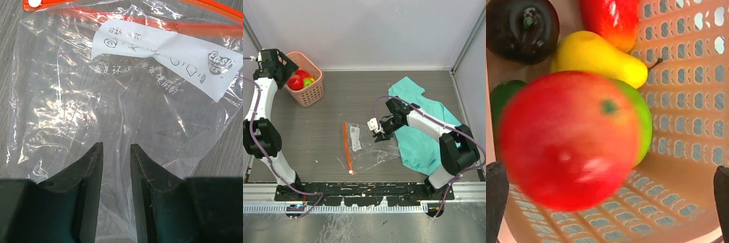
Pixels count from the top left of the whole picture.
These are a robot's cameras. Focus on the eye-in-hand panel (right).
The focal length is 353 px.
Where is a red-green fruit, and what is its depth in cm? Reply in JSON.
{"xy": [570, 139], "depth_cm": 19.5}
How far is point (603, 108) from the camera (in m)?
0.208
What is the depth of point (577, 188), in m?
0.200
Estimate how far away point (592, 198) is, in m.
0.207
